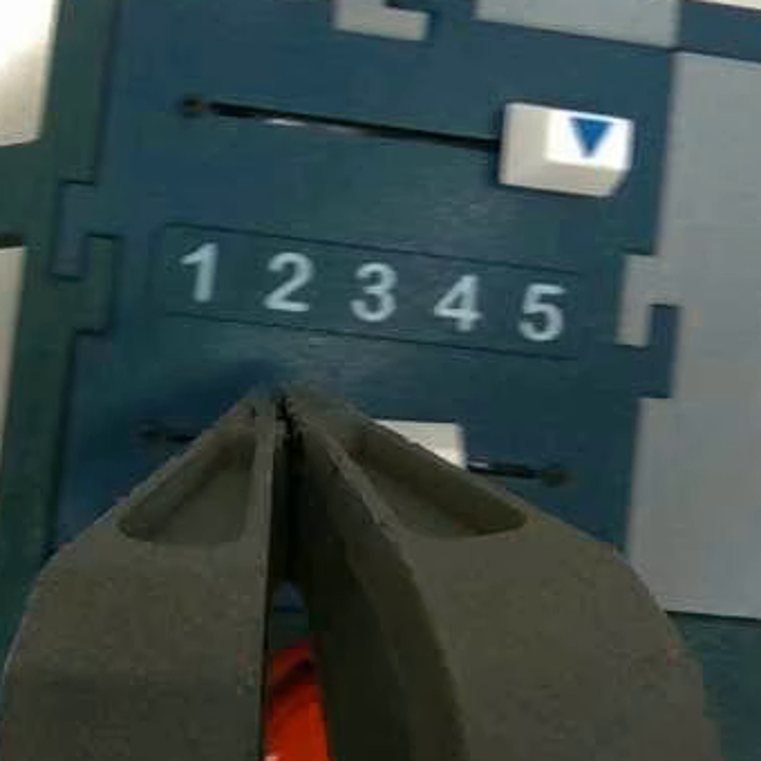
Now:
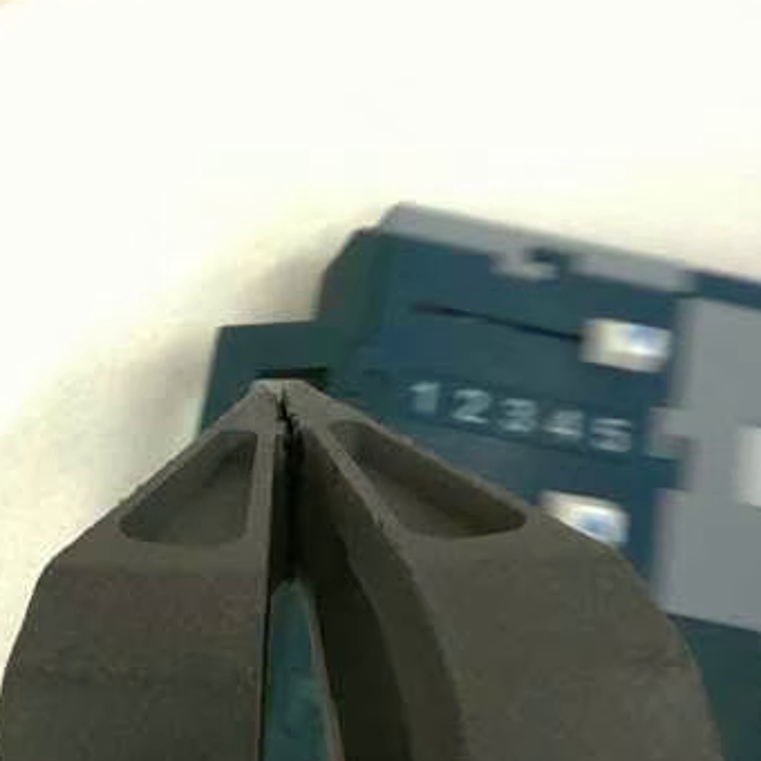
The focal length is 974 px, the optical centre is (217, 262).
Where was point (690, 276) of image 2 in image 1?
[672, 14]
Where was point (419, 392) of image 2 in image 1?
[199, 266]
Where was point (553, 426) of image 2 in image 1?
[440, 306]
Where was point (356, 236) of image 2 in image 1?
out of view
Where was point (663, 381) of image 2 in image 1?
[630, 210]
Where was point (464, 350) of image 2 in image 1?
[274, 182]
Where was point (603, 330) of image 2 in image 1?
[524, 125]
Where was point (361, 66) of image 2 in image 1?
out of view
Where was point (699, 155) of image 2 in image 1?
out of view
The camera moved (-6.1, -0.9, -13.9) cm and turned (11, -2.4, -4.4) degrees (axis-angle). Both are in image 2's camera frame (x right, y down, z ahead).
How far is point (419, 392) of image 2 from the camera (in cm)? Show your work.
In image 1: (199, 266)
Lens distortion: small
Corrected for the turn = (199, 266) rotated by (-11, 2.4, 4.4) degrees = (232, 455)
Disparity in x = 232 - 419 = -187 px
Pixels from centre = 232 - 217 = 15 px
Depth = (focal length × move right - pixels from centre × move ahead) / disparity = (974 × (-6.1) - 15 × (-13.9)) / (-187) = (-5941.4 - (-208.5)) / (-187) = -5732.9 / (-187) = 30.7 cm
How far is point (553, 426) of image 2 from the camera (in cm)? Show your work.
In image 1: (440, 306)
Lens distortion: small
Corrected for the turn = (440, 306) rotated by (-11, 2.4, 4.4) degrees = (479, 518)
Disparity in y = 518 - 426 = 92 px
Pixels from centre = 518 - 262 = 256 px
Depth = (focal length × move down - pixels from centre × move ahead) / disparity = (974 × (-0.9) - 256 × (-13.9)) / 92 = (-876.6 - (-3558.4)) / 92 = 2681.8 / 92 = 29.2 cm
